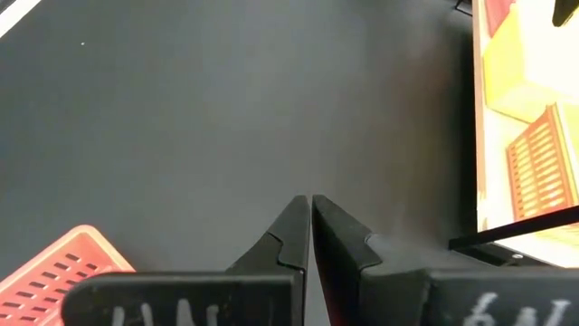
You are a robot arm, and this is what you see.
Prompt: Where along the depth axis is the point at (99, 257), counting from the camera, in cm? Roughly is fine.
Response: about 20 centimeters

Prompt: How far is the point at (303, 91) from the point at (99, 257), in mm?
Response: about 241 millimeters

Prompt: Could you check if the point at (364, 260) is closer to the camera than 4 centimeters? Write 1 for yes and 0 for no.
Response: 0

